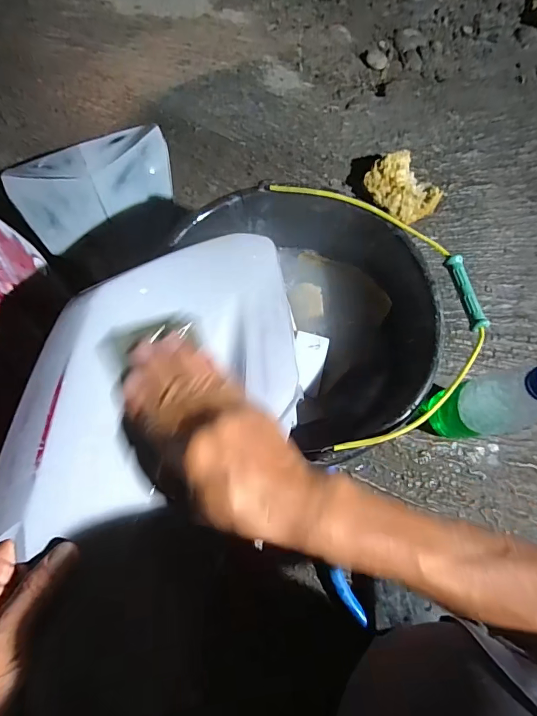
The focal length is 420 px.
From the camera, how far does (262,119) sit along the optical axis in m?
0.71

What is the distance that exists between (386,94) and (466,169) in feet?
0.66

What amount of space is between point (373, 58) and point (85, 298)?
31.09 inches

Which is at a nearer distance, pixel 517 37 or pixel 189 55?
pixel 189 55

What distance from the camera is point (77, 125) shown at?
70.5cm

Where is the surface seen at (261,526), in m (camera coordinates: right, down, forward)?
(-0.004, 0.103, 0.258)

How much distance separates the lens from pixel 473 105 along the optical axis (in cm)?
74.0

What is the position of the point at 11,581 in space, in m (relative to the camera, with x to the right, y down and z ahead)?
(-0.165, 0.144, 0.270)

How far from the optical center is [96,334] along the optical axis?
32.4 centimetres

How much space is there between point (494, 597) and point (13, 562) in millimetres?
307

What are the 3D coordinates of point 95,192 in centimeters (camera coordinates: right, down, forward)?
(-23.6, -22.5, 57.2)

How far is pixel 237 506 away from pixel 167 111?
701 mm

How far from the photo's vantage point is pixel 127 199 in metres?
0.58

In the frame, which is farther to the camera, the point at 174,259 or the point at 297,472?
the point at 174,259

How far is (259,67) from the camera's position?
2.465 feet

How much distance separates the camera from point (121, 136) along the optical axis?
612 millimetres

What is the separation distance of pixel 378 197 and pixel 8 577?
0.64m

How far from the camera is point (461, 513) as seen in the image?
0.54 meters

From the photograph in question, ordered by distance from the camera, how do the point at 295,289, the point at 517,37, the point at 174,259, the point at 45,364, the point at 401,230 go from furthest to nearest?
1. the point at 517,37
2. the point at 295,289
3. the point at 401,230
4. the point at 174,259
5. the point at 45,364

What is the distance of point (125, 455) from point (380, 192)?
1.786ft

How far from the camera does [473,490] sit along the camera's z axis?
21.41 inches

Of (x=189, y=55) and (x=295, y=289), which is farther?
(x=189, y=55)

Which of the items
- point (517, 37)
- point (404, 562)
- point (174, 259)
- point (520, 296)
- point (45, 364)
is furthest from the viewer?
point (517, 37)
